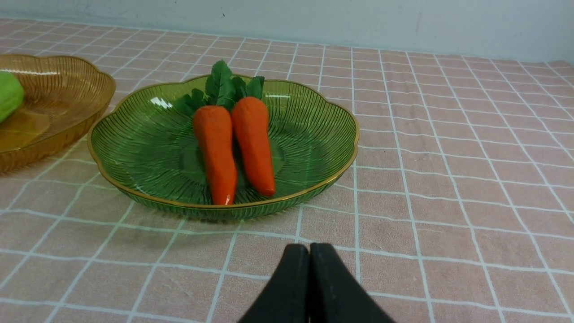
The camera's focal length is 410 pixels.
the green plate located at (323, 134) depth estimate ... 17 inches
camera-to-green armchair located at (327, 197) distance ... No green armchair visible
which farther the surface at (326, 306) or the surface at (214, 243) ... The surface at (214, 243)
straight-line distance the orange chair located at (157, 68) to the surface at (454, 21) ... No orange chair in view
